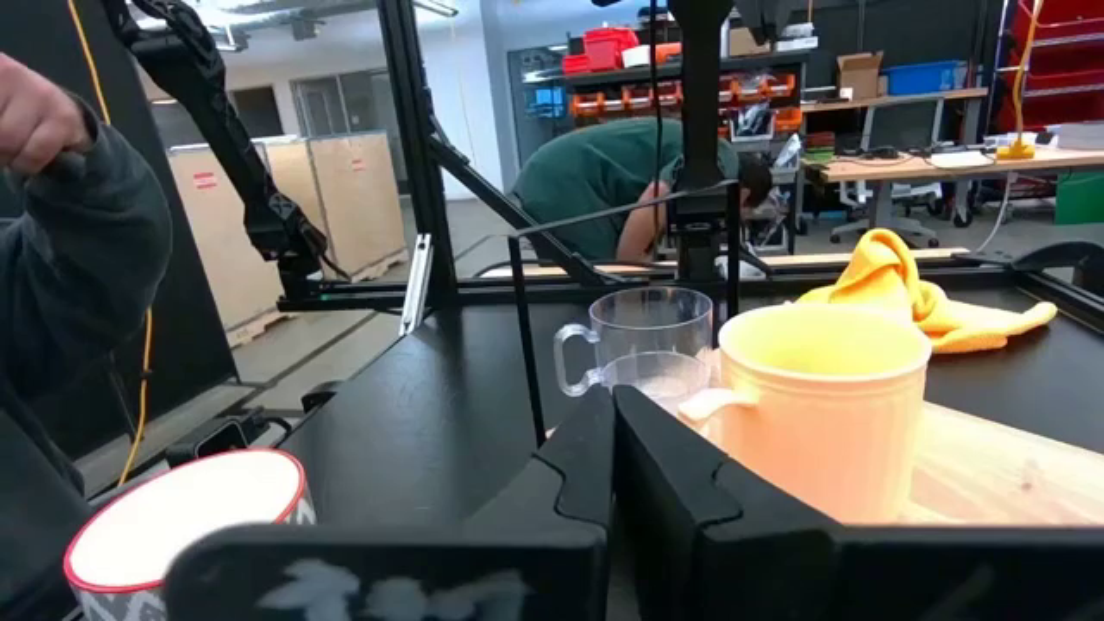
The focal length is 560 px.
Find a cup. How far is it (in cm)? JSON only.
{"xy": [652, 311], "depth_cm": 34.8}
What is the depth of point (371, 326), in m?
3.198
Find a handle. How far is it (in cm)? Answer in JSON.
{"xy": [573, 330], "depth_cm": 32.3}
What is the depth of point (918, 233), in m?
3.453
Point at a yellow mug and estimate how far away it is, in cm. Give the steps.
Location: (811, 416)
Opposite edges: (719, 339), (914, 443)
Span in pixels = sqrt((914 - 719)^2 + (443 - 339)^2) = 221 px
True span ≈ 9.1 cm
Depth = focal length * true span / span in pixels = 560 * 9.1 / 221 = 23.1 cm
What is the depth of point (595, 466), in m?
0.071
